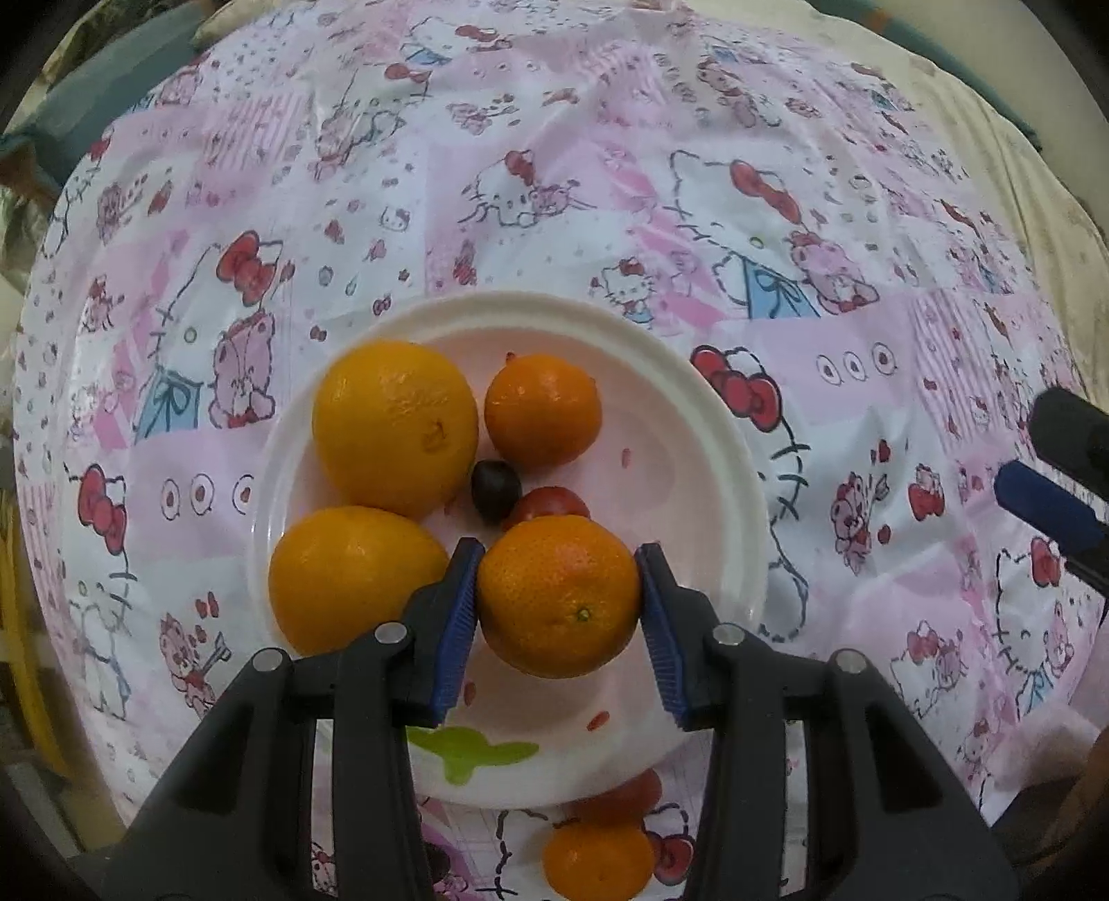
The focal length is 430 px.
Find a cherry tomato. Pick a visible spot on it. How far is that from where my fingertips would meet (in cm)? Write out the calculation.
Where the fingertips would meet: pixel (556, 556), depth ≈ 13.1 cm
Cherry tomato: pixel (540, 502), depth ≈ 14.5 cm
Forward = object depth - fingertip depth = 14.5 - 13.1 = 1.4 cm
Right of the fingertips ≈ -0.5 cm
Down from the fingertips ≈ -1.5 cm
Straight-line distance = √(forward² + right² + down²) = √(1.4² + (-0.5)² + (-1.5)²) = 2.1 cm
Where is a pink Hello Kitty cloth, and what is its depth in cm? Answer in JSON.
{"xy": [737, 189], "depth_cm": 21.8}
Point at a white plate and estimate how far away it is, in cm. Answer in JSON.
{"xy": [667, 473], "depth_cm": 16.9}
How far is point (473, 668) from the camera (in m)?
0.145
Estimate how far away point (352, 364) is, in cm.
12.6
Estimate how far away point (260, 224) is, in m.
0.190
